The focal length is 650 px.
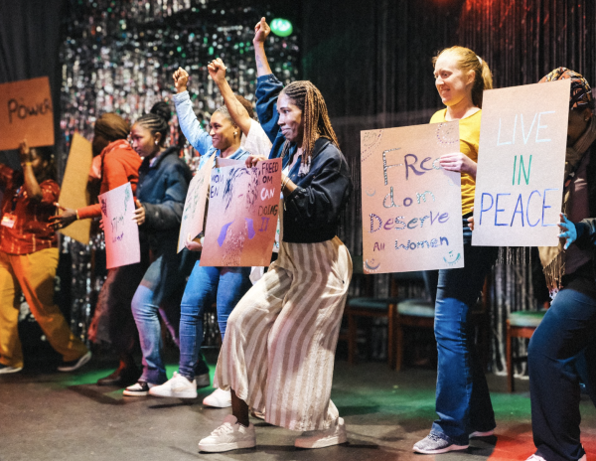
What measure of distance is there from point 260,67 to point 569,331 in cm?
163

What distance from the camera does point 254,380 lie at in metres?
2.41

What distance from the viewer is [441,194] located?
2.30m

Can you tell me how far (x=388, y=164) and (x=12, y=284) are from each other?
9.96 ft

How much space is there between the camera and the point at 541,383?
80.3 inches

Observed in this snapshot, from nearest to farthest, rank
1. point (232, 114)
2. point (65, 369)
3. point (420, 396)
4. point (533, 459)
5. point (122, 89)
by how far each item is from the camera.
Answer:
point (533, 459) → point (232, 114) → point (420, 396) → point (65, 369) → point (122, 89)

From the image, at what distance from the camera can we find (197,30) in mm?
5289

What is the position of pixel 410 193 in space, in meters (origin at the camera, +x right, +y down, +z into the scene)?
(0.41, -0.13, 2.35)

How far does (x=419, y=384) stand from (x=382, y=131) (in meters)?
2.09

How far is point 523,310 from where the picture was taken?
4.02 metres

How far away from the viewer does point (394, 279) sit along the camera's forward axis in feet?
15.9

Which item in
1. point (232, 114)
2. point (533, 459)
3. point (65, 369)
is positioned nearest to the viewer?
point (533, 459)

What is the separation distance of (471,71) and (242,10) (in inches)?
129

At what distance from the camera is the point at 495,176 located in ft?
6.97

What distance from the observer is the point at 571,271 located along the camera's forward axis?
2.06 metres

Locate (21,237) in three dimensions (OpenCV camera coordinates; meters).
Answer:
(-1.82, 0.05, 4.27)

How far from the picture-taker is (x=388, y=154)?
7.79 feet

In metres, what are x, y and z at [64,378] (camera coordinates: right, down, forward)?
(-1.47, 0.93, 4.07)

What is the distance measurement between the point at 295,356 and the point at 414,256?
1.85 ft

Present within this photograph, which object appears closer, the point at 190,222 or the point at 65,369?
the point at 190,222

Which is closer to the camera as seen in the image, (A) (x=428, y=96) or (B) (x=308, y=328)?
(B) (x=308, y=328)

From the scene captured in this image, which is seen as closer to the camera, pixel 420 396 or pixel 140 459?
pixel 140 459

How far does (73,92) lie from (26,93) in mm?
848
